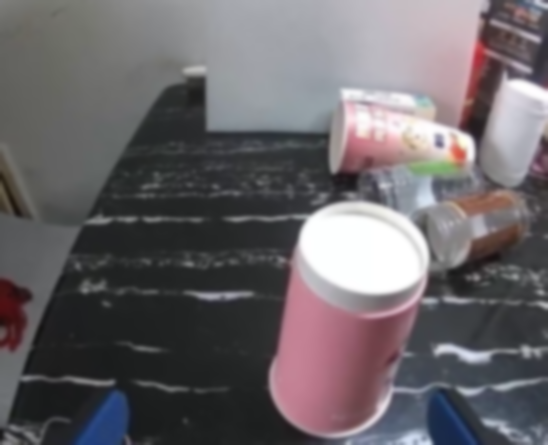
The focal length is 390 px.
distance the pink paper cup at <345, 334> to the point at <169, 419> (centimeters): 15.4
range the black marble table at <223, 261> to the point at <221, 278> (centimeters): 2.0
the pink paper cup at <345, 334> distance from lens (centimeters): 16.3
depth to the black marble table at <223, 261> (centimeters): 34.8
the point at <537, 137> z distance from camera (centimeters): 40.2
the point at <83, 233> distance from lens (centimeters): 38.2
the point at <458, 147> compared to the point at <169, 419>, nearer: point at <169, 419>
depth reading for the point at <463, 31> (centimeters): 41.0
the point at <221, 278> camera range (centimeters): 33.4
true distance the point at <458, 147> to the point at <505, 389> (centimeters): 27.1
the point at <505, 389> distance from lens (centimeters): 24.4
